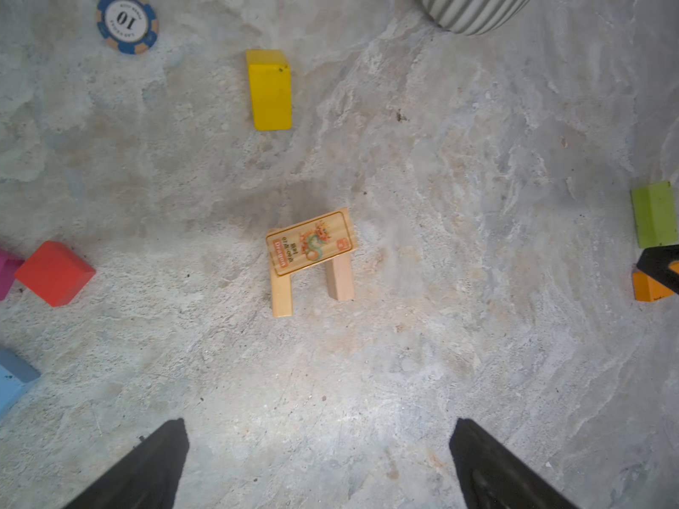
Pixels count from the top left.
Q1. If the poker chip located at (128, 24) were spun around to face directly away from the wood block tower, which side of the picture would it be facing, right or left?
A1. left

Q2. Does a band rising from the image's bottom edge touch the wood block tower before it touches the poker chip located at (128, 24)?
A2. yes

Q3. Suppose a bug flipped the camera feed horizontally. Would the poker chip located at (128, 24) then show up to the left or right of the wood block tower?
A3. right

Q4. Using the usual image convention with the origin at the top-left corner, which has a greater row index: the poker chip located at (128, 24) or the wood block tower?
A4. the wood block tower

